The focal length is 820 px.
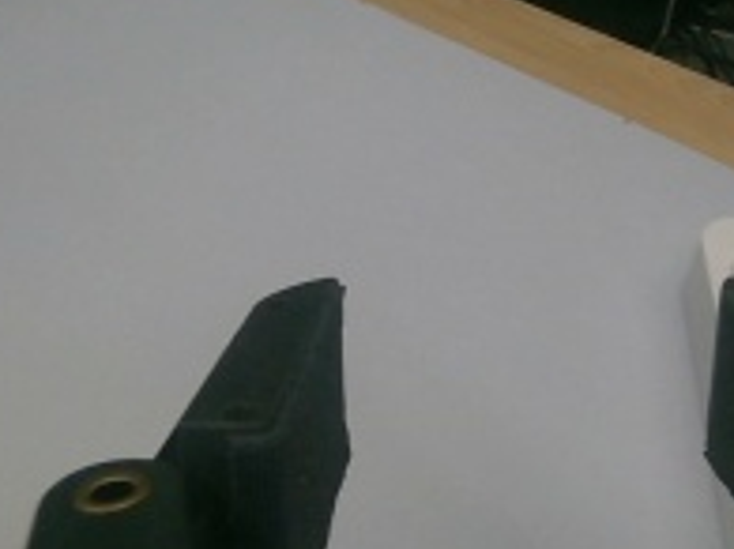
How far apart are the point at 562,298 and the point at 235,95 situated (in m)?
0.22

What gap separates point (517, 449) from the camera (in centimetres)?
28.2

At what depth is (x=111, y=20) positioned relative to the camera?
0.53 metres

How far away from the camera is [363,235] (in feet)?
1.21

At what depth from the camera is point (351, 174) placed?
0.40m

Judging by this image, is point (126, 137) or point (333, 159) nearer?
point (333, 159)

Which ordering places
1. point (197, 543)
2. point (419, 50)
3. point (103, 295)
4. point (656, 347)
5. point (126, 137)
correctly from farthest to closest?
point (419, 50) → point (126, 137) → point (103, 295) → point (656, 347) → point (197, 543)

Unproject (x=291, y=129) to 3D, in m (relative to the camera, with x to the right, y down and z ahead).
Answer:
(-0.038, -0.075, 0.429)

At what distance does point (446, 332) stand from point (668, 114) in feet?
0.69

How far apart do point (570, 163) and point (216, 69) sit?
211 millimetres

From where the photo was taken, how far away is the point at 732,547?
24.4cm

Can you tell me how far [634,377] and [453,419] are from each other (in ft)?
0.23

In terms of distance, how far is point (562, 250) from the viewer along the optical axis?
35.2cm

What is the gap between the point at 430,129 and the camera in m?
0.42

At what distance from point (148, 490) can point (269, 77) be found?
422 mm

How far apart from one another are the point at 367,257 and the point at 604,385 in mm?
116

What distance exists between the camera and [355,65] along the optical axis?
46.8 cm

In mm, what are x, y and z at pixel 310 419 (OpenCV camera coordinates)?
(-5, 14, 80)

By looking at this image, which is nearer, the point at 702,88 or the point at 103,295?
the point at 103,295

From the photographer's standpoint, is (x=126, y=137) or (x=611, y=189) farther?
(x=126, y=137)

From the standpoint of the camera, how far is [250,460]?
6.9cm

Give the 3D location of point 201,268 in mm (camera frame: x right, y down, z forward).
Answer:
(-70, -2, 359)

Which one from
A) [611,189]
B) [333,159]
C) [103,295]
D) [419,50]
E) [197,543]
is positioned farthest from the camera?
[419,50]
